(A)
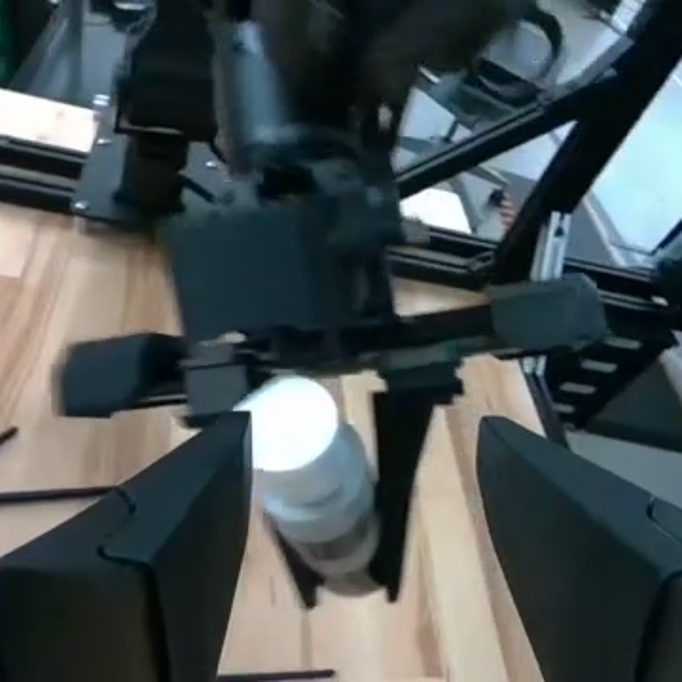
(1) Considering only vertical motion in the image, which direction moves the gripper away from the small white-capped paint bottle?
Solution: up
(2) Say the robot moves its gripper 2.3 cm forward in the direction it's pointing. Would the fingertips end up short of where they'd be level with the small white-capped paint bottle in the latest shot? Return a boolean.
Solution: True
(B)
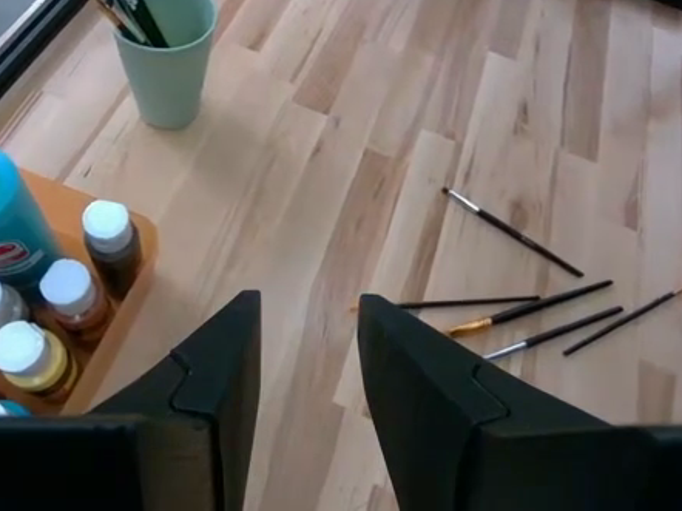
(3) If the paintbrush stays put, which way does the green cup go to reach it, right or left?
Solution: right
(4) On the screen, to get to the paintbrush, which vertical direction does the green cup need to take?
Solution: down
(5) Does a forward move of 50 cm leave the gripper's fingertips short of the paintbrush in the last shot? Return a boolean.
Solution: False
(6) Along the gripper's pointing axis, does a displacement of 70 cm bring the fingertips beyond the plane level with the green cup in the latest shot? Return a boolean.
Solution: True
